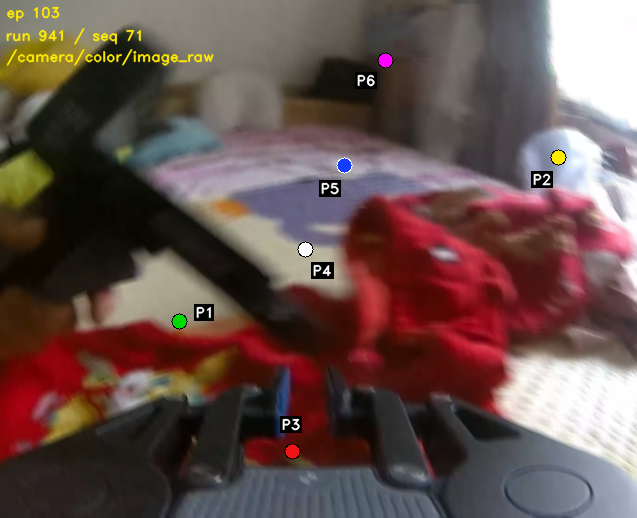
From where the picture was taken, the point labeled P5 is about 99 centimetres away.
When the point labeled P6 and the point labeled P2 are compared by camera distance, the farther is the point labeled P6.
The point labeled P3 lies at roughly 18 centimetres from the camera.
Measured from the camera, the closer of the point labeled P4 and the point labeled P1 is the point labeled P1.
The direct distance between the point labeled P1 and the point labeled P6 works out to 182 centimetres.
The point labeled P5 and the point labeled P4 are 60 centimetres apart.
